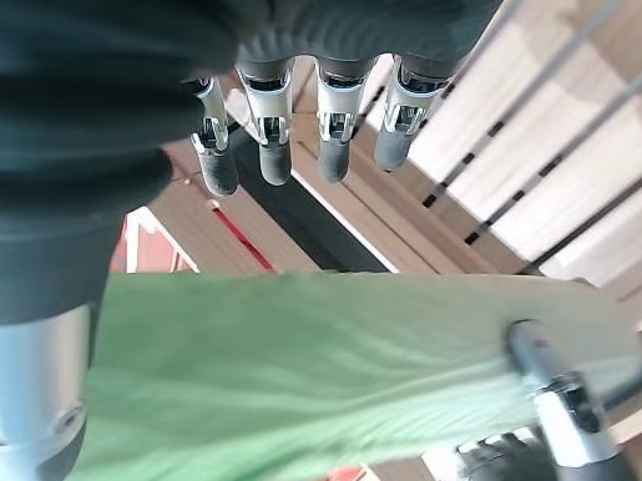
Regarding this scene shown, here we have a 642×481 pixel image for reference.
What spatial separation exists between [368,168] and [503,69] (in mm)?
208

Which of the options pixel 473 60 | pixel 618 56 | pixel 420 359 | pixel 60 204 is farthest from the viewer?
pixel 473 60

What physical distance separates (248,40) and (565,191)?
20.74 inches

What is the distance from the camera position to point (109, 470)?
111 mm

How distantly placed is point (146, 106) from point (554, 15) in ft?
1.791

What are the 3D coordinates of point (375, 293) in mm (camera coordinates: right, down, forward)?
(25, 24, 179)

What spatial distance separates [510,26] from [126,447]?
0.562m

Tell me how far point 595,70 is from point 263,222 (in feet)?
1.354

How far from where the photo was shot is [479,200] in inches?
21.88

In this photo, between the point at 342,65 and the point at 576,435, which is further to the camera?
the point at 576,435

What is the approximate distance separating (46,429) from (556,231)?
56.5 centimetres

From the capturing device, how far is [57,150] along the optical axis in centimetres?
4.6

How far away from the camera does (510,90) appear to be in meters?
0.506

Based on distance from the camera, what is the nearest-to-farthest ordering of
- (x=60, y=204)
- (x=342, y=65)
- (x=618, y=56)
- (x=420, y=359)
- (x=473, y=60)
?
(x=60, y=204), (x=342, y=65), (x=420, y=359), (x=618, y=56), (x=473, y=60)

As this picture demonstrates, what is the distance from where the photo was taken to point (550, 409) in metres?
0.178

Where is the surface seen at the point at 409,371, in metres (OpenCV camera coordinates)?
(0.038, 0.056, 0.165)

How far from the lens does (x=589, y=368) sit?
0.209 metres

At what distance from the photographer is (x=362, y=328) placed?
16.4cm

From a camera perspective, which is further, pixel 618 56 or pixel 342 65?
pixel 618 56

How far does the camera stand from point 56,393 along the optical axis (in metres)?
0.063

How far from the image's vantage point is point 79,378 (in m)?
0.067

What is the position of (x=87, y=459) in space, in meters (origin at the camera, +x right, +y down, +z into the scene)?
(-0.069, 0.064, 0.109)

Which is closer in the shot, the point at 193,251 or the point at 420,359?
the point at 420,359
